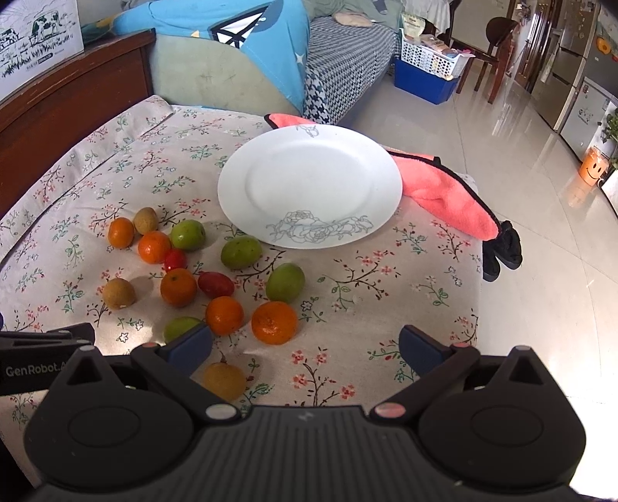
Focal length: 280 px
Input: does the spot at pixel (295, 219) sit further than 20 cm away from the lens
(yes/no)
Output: yes
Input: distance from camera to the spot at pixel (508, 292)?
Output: 65.8 cm
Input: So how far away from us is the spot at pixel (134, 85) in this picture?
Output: 40.2 cm
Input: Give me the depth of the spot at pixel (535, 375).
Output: 5.9 cm
